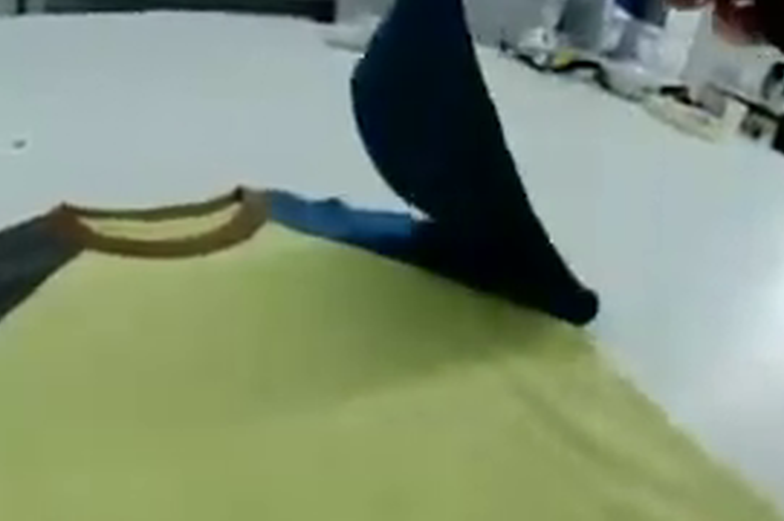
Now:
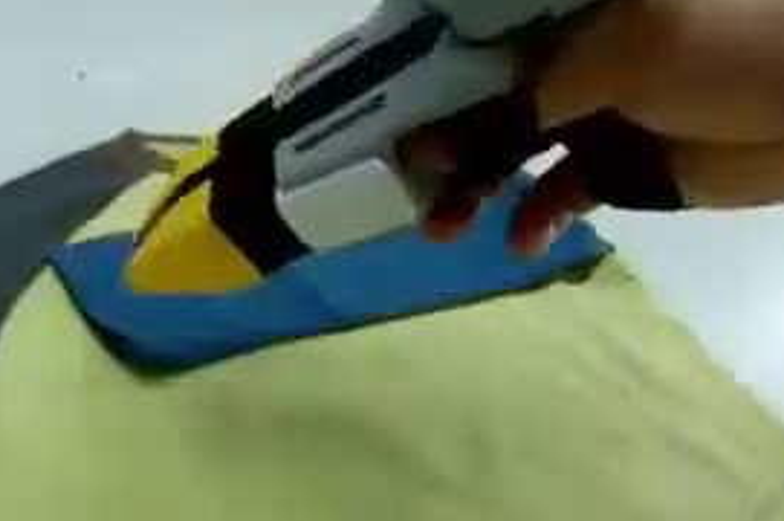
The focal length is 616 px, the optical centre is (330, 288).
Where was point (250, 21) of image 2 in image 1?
[197, 82]
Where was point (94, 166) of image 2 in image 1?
[27, 241]
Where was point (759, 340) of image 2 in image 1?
[718, 392]
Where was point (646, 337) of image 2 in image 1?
[598, 401]
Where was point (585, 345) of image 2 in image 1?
[533, 415]
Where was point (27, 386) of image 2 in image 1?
out of view
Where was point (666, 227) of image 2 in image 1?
[619, 280]
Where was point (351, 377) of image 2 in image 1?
[285, 463]
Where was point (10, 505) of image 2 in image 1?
out of view
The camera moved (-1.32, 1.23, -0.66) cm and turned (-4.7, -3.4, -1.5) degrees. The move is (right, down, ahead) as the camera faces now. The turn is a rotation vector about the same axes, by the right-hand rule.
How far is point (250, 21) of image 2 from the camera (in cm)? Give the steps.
Match in image 1: (197, 82)
Lens distortion: too large to triangulate
Depth by eye: about 62.8 cm
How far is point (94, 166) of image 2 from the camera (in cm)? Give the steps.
Match in image 1: (27, 241)
Lens distortion: too large to triangulate
Depth by eye: about 32.9 cm
